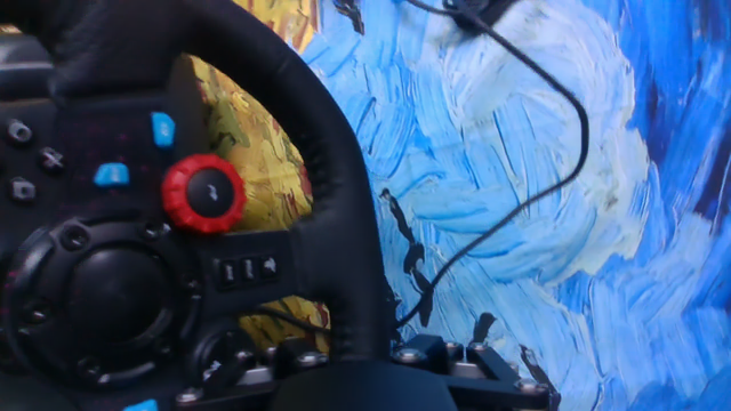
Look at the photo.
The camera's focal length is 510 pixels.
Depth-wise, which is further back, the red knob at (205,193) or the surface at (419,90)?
the surface at (419,90)
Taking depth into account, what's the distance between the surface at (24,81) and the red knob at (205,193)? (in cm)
9.0 cm
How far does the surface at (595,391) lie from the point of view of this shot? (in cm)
35.3 cm
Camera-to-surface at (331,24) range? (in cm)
36.0 cm
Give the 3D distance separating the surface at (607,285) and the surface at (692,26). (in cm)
18.4 cm
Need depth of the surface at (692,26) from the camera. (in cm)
34.8 cm
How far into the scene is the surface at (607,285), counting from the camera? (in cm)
35.3 cm
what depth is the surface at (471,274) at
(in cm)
35.6 cm
